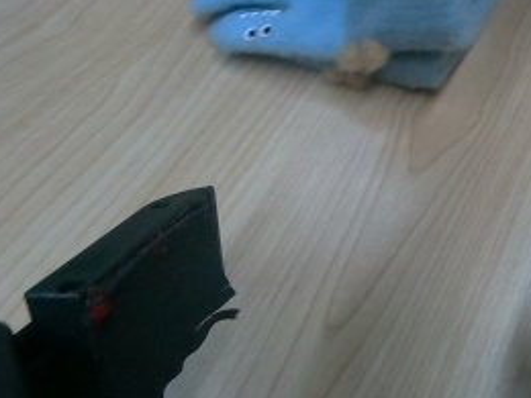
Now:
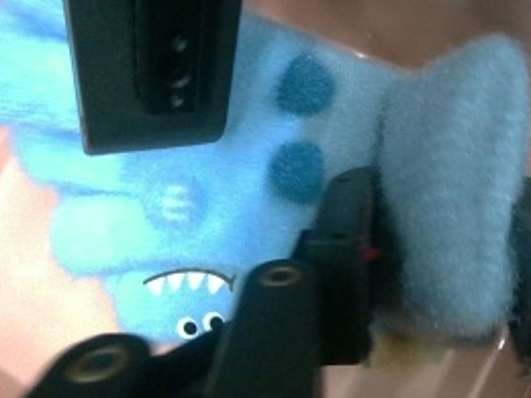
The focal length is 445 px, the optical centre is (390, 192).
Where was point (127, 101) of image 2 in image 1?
moved
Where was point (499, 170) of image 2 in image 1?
moved
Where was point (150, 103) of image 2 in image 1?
moved
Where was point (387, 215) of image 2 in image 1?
moved
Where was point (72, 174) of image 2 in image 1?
moved
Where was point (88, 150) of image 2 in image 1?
moved
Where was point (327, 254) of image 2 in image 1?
moved
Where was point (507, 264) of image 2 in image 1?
moved
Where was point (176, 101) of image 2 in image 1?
moved
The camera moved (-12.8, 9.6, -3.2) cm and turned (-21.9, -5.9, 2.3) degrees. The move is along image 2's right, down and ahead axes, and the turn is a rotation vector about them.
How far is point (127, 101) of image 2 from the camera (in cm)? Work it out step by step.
Match in image 1: it moved, so can't triangulate
Estimated depth: about 7.5 cm
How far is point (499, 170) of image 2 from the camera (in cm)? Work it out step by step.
Match in image 1: it moved, so can't triangulate
Estimated depth: about 8.1 cm
